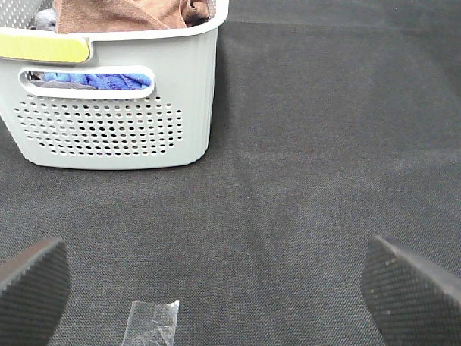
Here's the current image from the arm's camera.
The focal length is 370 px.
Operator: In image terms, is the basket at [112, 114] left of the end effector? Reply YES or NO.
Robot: YES.
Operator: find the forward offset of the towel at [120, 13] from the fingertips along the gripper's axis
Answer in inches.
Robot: 15.9 inches.
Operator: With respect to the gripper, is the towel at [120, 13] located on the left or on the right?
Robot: Left.
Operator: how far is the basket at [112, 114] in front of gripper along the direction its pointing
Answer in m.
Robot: 0.280 metres.
